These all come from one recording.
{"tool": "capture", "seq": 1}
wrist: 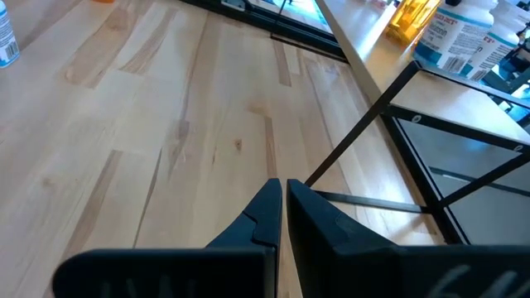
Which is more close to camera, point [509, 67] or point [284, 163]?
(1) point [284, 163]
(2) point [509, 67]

1

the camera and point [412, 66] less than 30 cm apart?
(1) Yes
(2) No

1

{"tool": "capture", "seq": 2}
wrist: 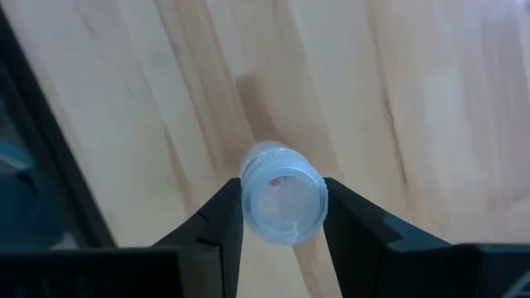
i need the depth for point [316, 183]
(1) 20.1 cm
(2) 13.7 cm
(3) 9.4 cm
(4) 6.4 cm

3

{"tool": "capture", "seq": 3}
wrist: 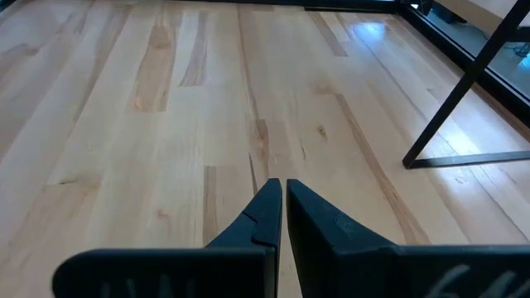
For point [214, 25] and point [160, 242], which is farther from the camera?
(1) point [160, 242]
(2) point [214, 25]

2

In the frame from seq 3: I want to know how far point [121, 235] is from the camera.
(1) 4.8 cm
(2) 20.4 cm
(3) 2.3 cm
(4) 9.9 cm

2

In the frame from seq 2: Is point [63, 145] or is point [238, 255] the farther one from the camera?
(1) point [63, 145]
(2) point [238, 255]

1

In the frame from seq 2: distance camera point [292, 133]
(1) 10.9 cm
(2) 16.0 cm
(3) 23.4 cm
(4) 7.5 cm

2

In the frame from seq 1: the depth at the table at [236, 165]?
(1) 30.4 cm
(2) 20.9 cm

1

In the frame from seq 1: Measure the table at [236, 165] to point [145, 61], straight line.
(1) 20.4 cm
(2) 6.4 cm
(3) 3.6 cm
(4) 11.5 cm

1

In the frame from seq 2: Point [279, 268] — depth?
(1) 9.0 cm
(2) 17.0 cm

2

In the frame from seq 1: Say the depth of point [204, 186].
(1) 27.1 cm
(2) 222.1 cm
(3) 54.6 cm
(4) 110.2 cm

1

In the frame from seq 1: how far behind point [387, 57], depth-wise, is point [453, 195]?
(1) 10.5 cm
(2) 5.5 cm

2

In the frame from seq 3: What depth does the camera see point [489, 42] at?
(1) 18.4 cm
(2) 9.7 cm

1

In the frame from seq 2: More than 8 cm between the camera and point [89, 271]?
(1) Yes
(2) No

2

